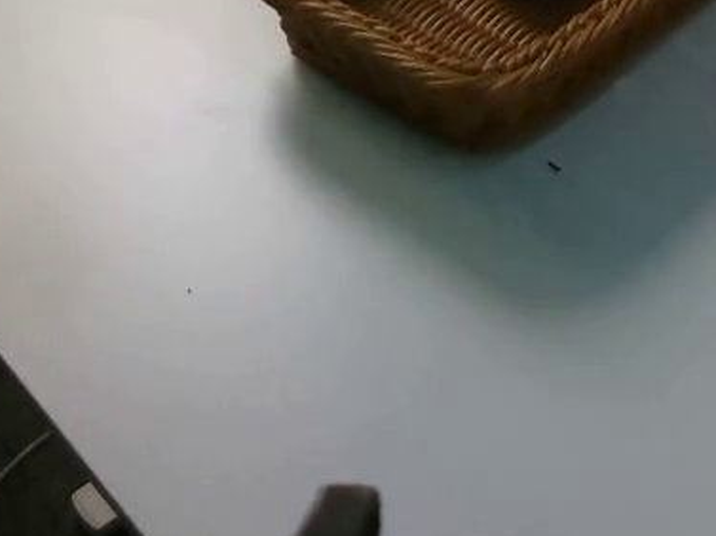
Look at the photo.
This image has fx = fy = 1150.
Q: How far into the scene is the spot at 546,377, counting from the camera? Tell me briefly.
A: The spot at 546,377 sits about 47.0 centimetres away.
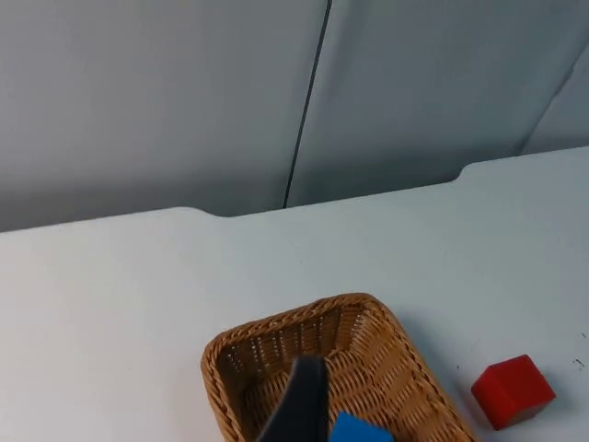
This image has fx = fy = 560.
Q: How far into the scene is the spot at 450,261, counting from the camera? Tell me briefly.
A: The spot at 450,261 sits about 71.7 centimetres away.
